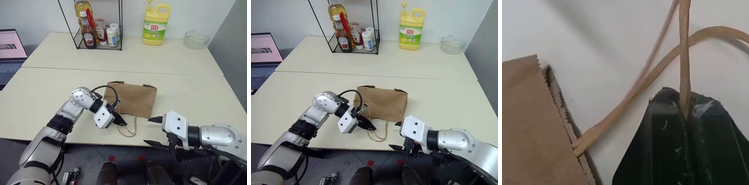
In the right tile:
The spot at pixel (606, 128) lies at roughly 15.1 cm from the camera.
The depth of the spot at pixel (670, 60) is 14.8 cm.
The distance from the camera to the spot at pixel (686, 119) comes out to 8.0 cm.
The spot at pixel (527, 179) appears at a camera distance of 13.9 cm.
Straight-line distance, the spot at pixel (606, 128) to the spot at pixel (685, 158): 8.6 cm.
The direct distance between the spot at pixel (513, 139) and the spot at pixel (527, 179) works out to 1.9 cm.
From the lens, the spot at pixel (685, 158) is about 6.7 cm away.
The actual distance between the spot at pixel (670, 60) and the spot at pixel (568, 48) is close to 6.7 cm.
